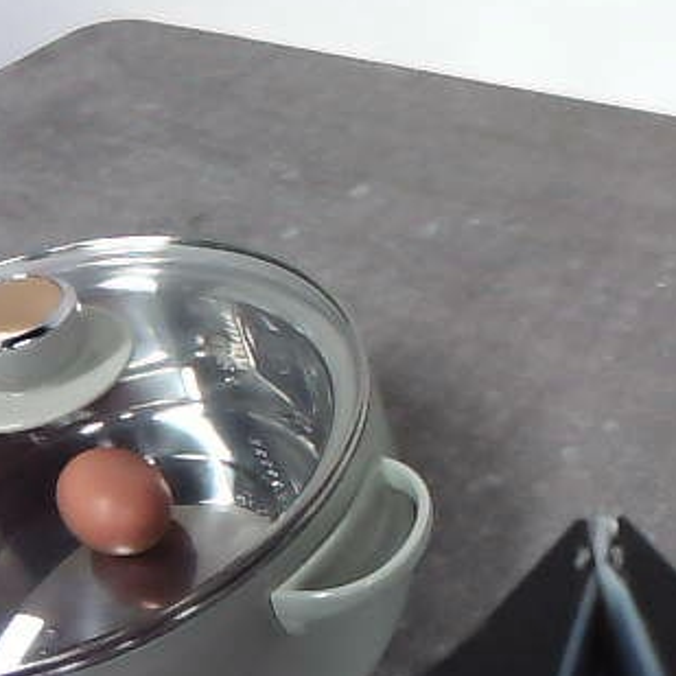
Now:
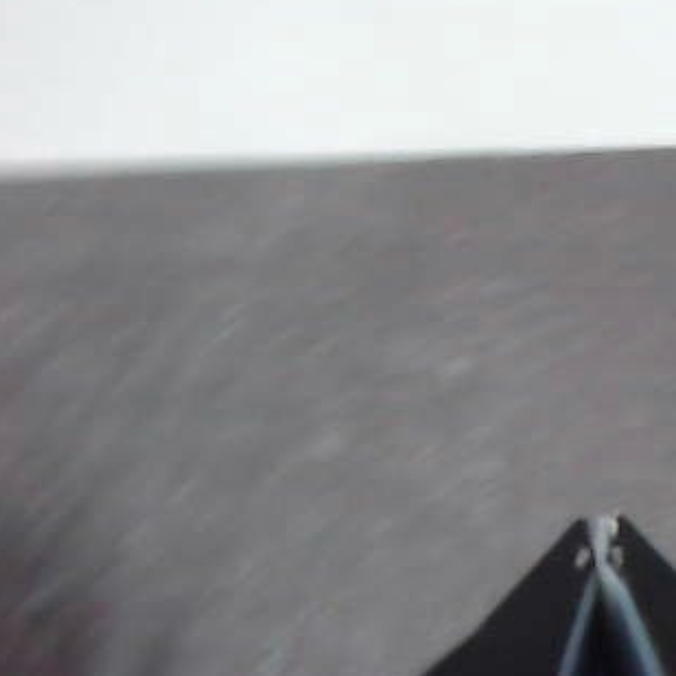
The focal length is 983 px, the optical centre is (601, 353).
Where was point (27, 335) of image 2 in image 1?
[494, 242]
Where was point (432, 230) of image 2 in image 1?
out of view
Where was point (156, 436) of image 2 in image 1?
[591, 368]
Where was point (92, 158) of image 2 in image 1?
[561, 84]
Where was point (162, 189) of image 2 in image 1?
[616, 127]
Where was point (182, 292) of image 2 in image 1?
[624, 234]
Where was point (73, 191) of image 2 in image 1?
[540, 112]
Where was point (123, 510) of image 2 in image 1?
[559, 429]
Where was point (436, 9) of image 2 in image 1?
out of view
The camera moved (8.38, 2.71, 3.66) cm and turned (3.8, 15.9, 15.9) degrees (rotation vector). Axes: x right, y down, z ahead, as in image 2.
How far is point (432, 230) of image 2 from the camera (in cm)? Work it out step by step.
Match in image 1: out of view, so can't triangulate
Depth by eye ≈ 71.8 cm
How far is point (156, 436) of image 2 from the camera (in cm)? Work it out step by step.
Match in image 1: (591, 368)
Lens distortion: small
With the camera's turn undone = (591, 368) rotated by (-3.8, -15.9, -15.9) degrees = (327, 476)
Disparity in x = 327 - 156 = 171 px
Pixels from centre = 327 - 601 = -274 px
Depth = (focal length × move right - pixels from centre × move ahead) / disparity = (983 × 8.38 - (-274) × 3.66) / 171 = (8237.54 - (-1002.84)) / 171 = 9240.38 / 171 = 54.0 cm
